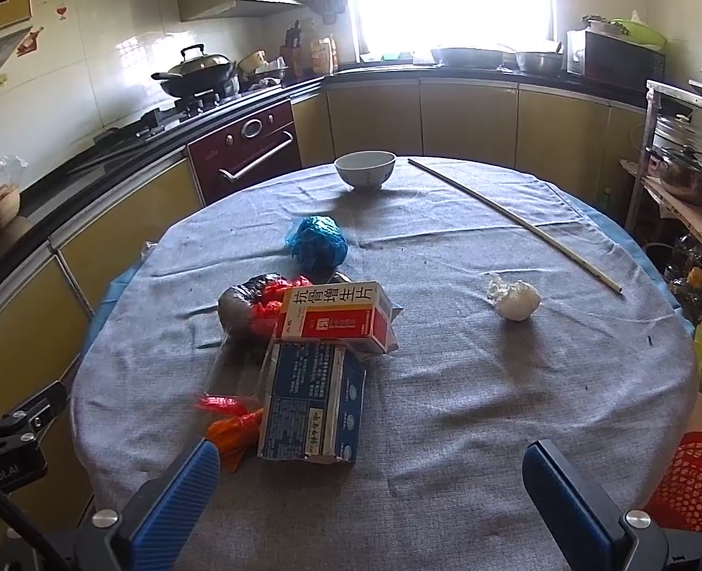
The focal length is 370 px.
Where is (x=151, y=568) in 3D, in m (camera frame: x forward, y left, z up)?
(0.057, 0.049, -0.064)

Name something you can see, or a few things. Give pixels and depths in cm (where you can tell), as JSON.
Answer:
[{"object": "white bowl", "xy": [365, 168]}, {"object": "blue printed carton", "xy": [311, 401], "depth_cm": 25.6}, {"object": "blue crumpled bag", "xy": [319, 244], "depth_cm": 44.3}, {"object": "white crumpled paper ball", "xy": [513, 297], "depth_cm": 34.0}]

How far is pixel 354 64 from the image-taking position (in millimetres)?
1893

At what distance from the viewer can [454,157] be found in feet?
5.070

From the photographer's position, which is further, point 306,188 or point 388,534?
point 306,188

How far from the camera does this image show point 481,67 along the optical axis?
138.9 cm

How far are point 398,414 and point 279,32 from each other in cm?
233.2

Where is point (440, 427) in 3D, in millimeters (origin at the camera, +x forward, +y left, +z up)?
(277, -73, -115)

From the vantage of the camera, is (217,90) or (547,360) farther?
(217,90)

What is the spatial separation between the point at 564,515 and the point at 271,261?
49.3 centimetres

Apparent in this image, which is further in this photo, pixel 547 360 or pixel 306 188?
pixel 306 188

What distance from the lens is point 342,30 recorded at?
1.799 meters

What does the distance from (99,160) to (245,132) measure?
44.4 cm

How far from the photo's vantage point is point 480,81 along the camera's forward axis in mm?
1324

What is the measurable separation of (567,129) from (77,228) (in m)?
1.710

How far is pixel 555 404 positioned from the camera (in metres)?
0.274

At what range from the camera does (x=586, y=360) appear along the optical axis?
0.305 m

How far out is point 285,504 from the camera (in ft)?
0.783
